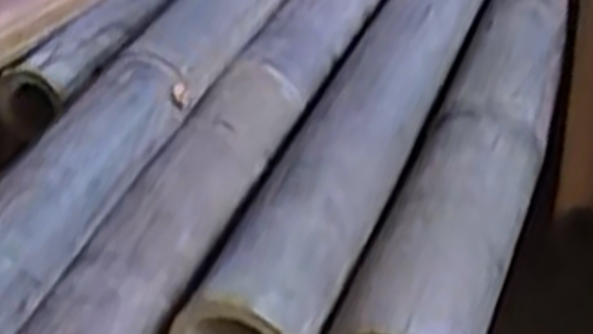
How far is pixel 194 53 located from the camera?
0.847 m

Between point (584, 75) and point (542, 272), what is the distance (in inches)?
20.48

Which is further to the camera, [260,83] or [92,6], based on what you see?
[92,6]

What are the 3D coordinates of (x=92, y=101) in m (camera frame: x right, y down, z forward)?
(-0.124, -0.040, 0.779)

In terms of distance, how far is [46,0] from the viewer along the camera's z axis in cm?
96.2

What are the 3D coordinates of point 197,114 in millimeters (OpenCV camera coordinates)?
(-66, -36, 858)

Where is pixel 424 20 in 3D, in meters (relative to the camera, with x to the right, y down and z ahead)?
(0.098, -0.112, 0.962)

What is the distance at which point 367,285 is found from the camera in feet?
2.295

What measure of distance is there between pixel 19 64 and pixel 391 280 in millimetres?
365

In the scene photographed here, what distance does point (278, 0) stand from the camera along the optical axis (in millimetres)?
982

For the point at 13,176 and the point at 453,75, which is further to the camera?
the point at 453,75

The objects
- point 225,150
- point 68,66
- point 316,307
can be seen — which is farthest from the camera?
point 68,66

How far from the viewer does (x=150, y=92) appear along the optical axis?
2.678 feet

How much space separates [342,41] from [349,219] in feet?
0.856

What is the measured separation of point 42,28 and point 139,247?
10.97 inches

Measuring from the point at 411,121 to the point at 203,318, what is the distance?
0.756 feet

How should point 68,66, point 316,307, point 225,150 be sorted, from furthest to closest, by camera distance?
point 68,66 → point 225,150 → point 316,307

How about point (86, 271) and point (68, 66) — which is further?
point (68, 66)

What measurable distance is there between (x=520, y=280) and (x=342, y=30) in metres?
0.256

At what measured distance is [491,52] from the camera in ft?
2.953

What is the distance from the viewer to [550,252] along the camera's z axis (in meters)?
0.843

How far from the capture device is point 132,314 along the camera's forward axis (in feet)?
2.329

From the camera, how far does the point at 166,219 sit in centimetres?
77.7
